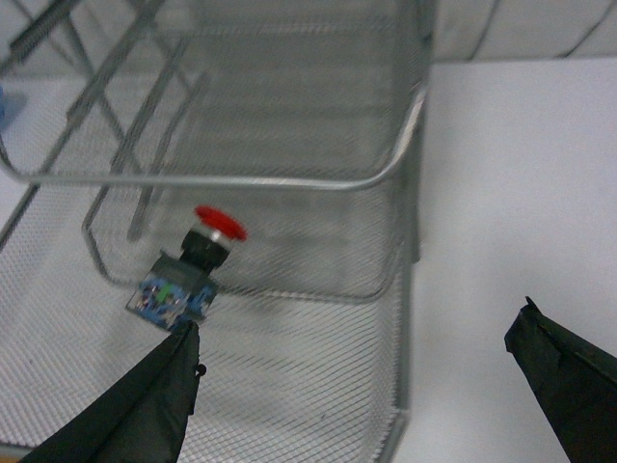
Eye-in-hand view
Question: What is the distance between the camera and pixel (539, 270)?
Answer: 32.6 centimeters

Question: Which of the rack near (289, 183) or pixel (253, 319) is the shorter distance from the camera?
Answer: the rack near (289, 183)

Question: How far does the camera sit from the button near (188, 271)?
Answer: 23.0 centimeters

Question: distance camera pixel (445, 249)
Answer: 34.6 centimeters

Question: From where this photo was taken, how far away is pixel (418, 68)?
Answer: 20.1 centimeters

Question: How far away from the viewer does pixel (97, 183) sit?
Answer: 22.7 centimeters

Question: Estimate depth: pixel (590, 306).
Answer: 30.5 centimeters

